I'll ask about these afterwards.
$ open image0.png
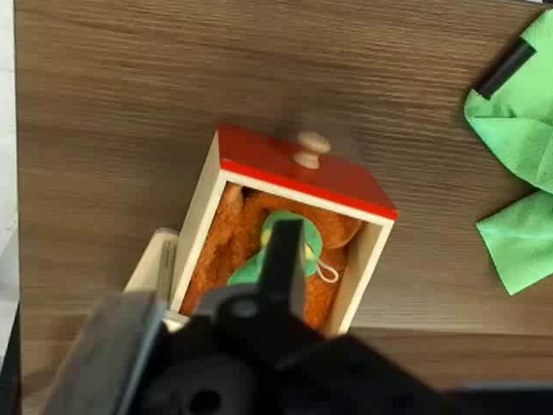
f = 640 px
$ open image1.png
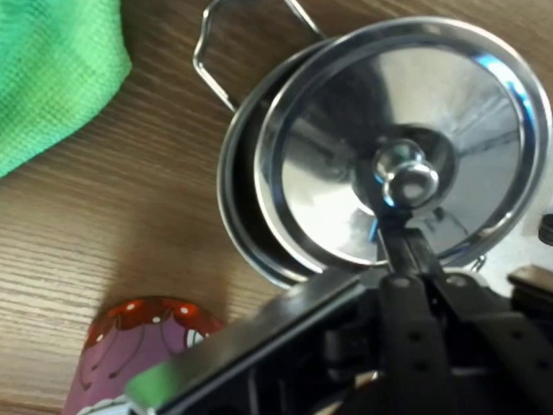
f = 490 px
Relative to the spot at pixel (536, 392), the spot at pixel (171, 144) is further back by 11.0 cm.
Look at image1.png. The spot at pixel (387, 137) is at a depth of 17.0 cm.
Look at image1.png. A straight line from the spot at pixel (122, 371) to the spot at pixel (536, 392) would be 14.2 cm long.
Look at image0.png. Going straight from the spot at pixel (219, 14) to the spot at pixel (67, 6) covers 9.4 cm.
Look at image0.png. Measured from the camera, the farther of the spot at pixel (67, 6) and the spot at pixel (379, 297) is the spot at pixel (379, 297).
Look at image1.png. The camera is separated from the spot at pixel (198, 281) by 21.9 cm.
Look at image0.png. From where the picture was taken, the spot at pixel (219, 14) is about 42.5 cm away.
